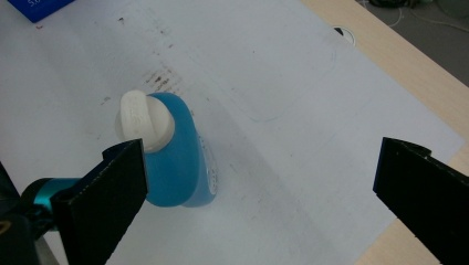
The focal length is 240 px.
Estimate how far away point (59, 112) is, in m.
0.350
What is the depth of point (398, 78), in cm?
36.0
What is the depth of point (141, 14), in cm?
39.8
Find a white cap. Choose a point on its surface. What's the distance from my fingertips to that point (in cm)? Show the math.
Where the fingertips would meet: at (253, 146), depth ≈ 11.2 cm
White cap: at (144, 120), depth ≈ 13.3 cm
Ahead = object depth − fingertip depth = 13.3 − 11.2 = 2.1 cm
Right of the fingertips ≈ -5.9 cm
Down from the fingertips ≈ -1.3 cm
Total distance = √(ahead² + right² + down²) = √(2.1² + (-5.9)² + (-1.3)²) = 6.4 cm
